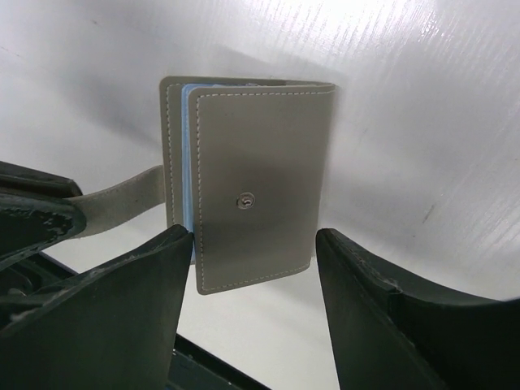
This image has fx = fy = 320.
Question: from the fingertips, is the card holder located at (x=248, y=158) under 0.075m away
[A] Yes
[B] No
Answer: A

